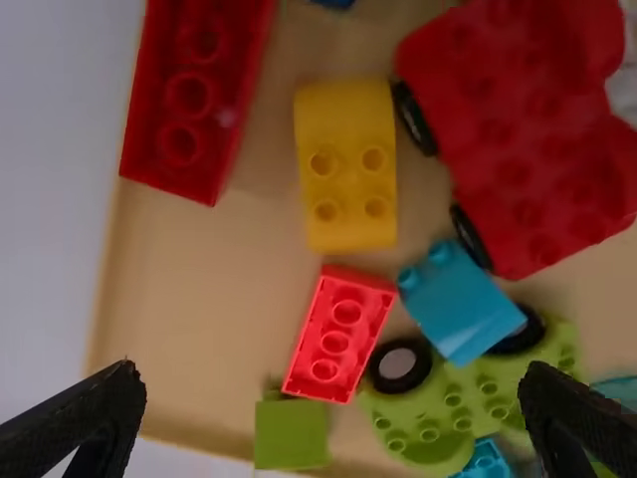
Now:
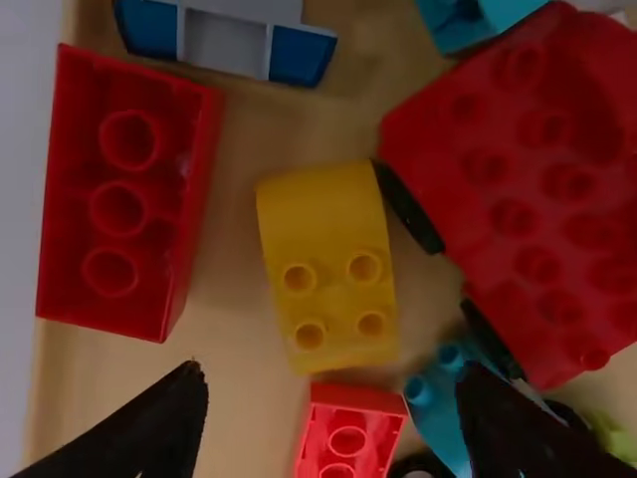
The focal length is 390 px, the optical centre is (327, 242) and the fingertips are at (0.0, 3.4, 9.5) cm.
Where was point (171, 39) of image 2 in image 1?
out of view
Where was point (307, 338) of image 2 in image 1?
[323, 213]
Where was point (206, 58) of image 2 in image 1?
out of view
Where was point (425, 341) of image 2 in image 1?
[417, 239]
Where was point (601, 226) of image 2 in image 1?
[567, 143]
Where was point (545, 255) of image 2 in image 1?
[520, 163]
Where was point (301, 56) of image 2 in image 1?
out of view
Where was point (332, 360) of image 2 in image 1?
[342, 238]
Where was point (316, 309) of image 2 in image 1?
[334, 191]
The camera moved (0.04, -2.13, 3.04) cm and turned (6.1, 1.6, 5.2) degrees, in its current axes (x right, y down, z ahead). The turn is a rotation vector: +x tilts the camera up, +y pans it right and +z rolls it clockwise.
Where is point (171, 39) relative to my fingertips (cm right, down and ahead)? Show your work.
In image 1: out of view, so can't triangulate
Depth ≈ 9.0 cm
Right of the camera = (x − centre x) × depth / focal length = (171 − 327) × 9.0 / 390 = -3.6 cm
Down from the camera = (y − centre y) × depth / focal length = (39 − 242) × 9.0 / 390 = -4.7 cm
From the fingertips = (right, down, depth) − fingertips = (-3.6, -4.7, 9.0) − (0.0, 3.4, 9.5) = (-3.6, -8.1, -0.5) cm
Between the fingers? no
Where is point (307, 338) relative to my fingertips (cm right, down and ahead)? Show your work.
In image 1: (323, 213)
Lens distortion: small
With the camera's turn undone = (323, 213) rotated by (-6.1, -1.6, -5.2) degrees = (311, 255)
Disparity in y = 255 − 338 = -83 px
Pixels from centre = 255 − 242 = 13 px
Depth = (focal length × move down − pixels from centre × move ahead) / disparity = (390 × (-2.13) − 13 × 3.04) / (-83) = (-830.7 − 39.52) / (-83) = -870.22 / (-83) = 10.5 cm
Right of the camera = (x − centre x) × depth / focal length = (307 − 327) × 10.5 / 390 = -0.5 cm
Down from the camera = (y − centre y) × depth / focal length = (338 − 242) × 10.5 / 390 = 2.6 cm
From the fingertips = (right, down, depth) − fingertips = (-0.5, 2.6, 10.5) − (0.0, 3.4, 9.5) = (-0.5, -0.8, 1.0) cm
Between the fingers? maybe
